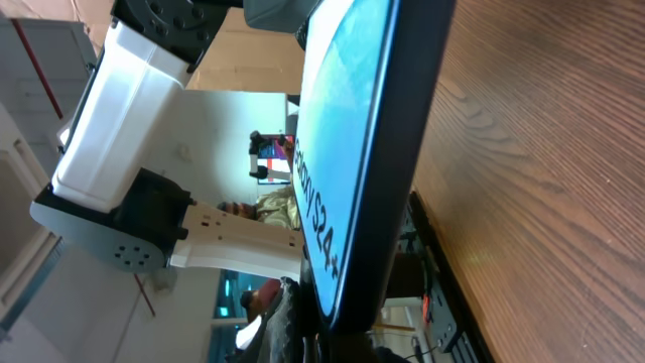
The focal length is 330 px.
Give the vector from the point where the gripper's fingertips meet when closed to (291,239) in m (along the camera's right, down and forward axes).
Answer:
(-0.034, 0.038, 0.308)

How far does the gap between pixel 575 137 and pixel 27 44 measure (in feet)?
12.352

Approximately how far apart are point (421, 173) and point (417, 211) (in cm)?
6.1

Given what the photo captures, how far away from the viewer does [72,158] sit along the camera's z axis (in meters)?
0.274

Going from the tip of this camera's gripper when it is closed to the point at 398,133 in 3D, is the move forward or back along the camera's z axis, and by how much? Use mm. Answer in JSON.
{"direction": "back", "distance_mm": 45}

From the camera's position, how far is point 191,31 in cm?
21.3

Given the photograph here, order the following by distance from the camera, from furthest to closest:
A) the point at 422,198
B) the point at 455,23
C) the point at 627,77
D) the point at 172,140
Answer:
the point at 172,140 → the point at 422,198 → the point at 455,23 → the point at 627,77

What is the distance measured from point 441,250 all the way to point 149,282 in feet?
15.172

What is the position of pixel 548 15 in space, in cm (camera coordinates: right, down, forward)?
(19.5, -14.0, 27.6)

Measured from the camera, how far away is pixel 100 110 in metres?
0.250

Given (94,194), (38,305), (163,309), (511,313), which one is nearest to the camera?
(94,194)

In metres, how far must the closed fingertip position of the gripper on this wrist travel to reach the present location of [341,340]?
0.033

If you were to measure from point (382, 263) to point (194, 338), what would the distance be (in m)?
4.922

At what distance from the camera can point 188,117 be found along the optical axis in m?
3.616

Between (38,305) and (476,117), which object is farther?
(38,305)

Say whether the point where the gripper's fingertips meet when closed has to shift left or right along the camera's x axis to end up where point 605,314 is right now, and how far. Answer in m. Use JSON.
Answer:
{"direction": "right", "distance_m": 0.200}

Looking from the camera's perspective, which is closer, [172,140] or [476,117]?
[476,117]

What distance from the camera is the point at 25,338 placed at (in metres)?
2.628

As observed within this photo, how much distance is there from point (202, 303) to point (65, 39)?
334.4 cm

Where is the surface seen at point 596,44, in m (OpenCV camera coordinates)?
(0.199, -0.098, 0.234)

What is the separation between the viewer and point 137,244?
0.321 m

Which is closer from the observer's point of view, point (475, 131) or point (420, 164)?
point (475, 131)

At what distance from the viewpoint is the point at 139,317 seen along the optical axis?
3.993m

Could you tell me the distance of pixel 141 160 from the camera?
28.6 cm

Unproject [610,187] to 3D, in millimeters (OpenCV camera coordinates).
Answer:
(200, 5, 224)

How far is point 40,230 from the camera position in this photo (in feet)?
7.420

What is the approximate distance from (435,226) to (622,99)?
0.297 metres
